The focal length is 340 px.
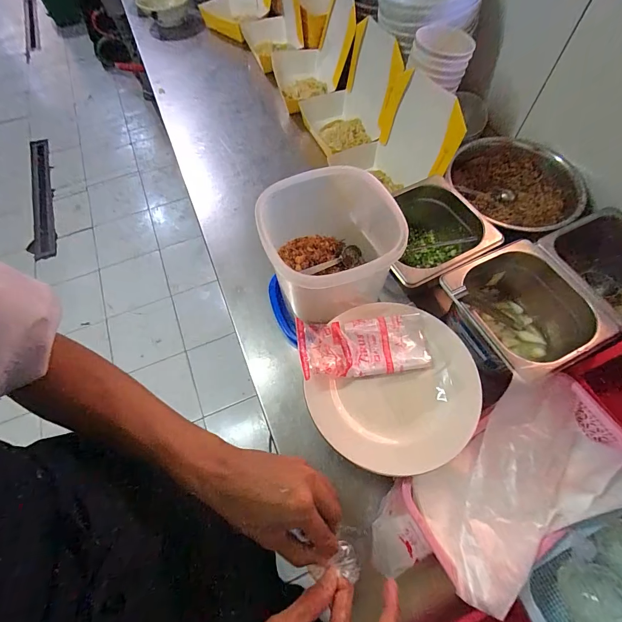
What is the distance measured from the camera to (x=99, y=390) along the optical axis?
32.0 centimetres

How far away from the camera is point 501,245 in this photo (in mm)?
493

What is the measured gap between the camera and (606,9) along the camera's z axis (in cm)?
46.5

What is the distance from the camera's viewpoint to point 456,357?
0.405m

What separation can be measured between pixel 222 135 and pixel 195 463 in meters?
0.715

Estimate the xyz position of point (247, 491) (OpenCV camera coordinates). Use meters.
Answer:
(-0.054, 0.155, 0.291)

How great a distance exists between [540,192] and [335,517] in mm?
616

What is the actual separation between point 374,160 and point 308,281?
466 mm

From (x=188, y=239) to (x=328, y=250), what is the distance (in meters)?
1.352

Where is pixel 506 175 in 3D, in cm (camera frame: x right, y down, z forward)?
(35.5, -24.5, 61.5)

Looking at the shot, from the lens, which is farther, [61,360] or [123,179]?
[123,179]

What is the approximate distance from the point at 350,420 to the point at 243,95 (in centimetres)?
81.8

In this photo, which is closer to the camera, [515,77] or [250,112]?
[515,77]

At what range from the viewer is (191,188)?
0.701 metres

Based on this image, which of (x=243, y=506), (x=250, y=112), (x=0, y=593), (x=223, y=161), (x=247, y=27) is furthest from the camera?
(x=247, y=27)

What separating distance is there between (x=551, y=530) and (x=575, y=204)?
46.8 cm

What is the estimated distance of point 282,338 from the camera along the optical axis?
537mm

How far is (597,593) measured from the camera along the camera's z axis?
13.91 inches

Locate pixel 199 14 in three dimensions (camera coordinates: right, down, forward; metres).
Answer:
(-0.330, -0.880, 1.003)

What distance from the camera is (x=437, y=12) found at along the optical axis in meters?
0.545

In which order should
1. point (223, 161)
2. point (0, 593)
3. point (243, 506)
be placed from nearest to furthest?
point (0, 593), point (243, 506), point (223, 161)

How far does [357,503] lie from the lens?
43.1cm
